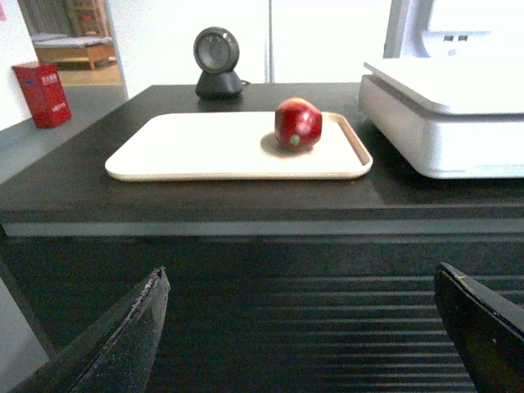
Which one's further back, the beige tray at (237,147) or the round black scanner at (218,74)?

The round black scanner.

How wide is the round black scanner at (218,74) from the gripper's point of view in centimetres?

8.4cm.

